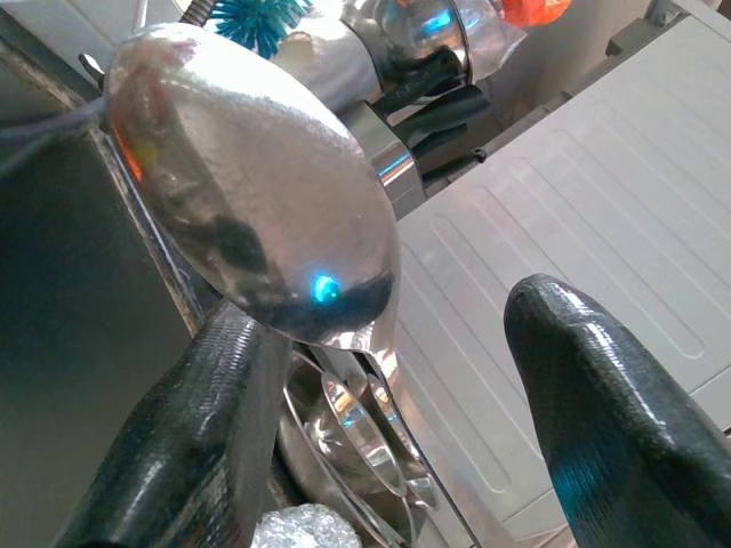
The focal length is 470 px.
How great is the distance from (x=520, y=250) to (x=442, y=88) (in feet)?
1.04

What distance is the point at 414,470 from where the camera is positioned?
0.54 m

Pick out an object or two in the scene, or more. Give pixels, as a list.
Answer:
- shiny spoon bowl [251, 195]

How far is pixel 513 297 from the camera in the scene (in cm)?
9.8

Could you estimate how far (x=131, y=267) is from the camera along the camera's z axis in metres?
0.36

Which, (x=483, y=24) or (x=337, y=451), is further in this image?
(x=483, y=24)

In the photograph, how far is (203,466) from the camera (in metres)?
0.06

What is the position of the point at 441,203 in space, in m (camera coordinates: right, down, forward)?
(0.125, -0.114, 0.760)

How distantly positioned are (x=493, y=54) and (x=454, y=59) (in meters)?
0.04

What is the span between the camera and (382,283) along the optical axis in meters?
0.08

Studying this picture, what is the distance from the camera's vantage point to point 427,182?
525 mm

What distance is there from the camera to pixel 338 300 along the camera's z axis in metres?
0.07

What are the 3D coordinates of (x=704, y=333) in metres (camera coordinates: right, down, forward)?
(0.464, 0.085, 0.617)

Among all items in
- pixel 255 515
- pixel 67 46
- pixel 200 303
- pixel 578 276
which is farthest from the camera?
pixel 578 276

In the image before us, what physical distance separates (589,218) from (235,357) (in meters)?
0.73

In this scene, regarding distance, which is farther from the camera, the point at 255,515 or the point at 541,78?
the point at 541,78

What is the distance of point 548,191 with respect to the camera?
722 millimetres
